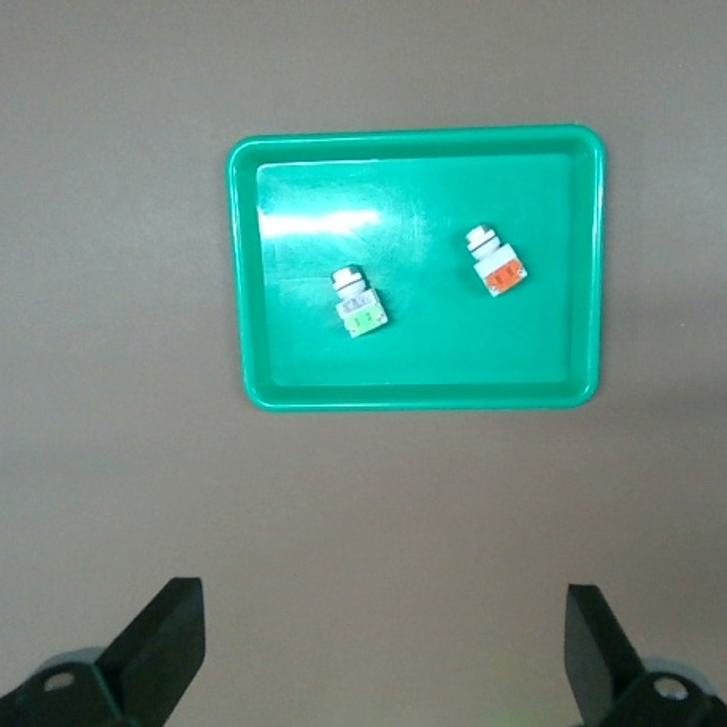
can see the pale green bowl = No
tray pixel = <419, 357>
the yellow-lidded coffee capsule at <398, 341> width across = Yellow-lidded coffee capsule not found
